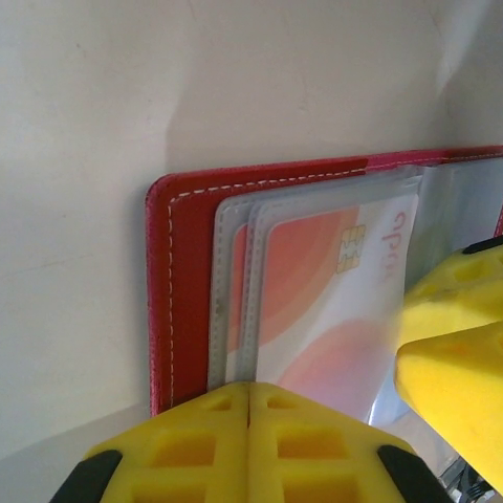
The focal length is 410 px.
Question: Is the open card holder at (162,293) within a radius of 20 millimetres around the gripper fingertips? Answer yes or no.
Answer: No.

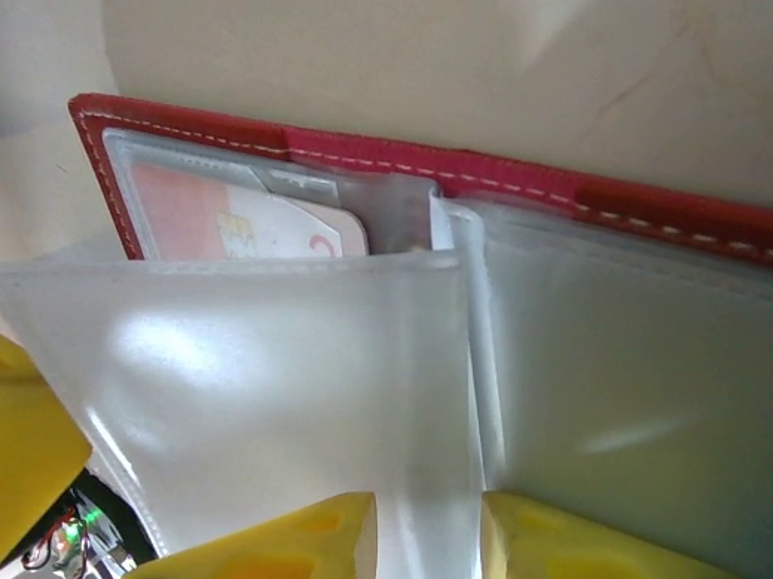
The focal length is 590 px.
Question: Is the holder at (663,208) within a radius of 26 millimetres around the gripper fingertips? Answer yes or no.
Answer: No.

